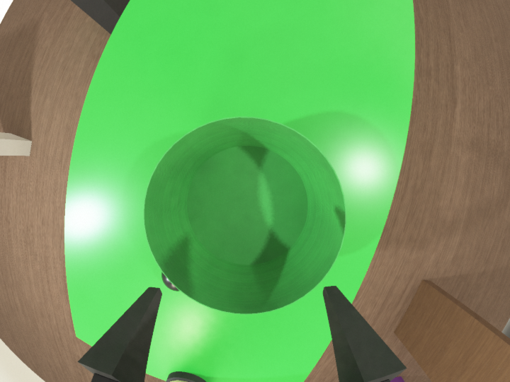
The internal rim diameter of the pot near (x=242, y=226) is 18.5 cm.
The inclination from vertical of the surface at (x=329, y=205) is 8 degrees.
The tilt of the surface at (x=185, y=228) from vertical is 16 degrees.
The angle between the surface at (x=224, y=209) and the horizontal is 0 degrees.
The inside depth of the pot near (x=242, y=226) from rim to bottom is 8.8 cm.
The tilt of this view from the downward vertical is 6 degrees.
